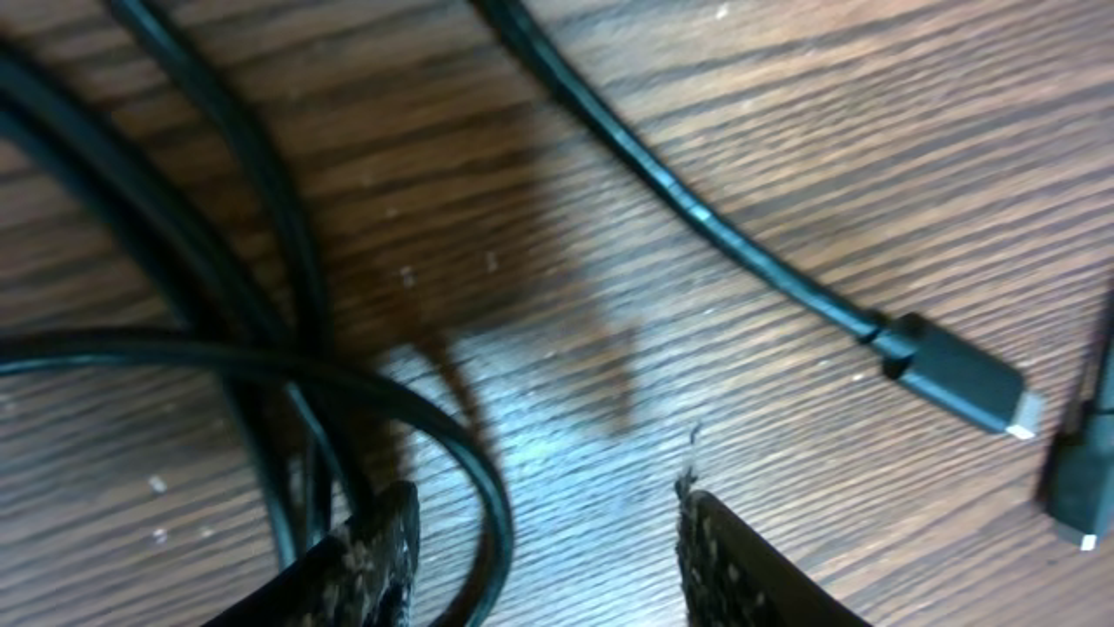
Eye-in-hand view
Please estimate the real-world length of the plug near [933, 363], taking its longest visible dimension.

Roughly 3 cm at its longest.

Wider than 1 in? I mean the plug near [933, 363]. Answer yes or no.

No

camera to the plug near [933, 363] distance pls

About 10 cm.

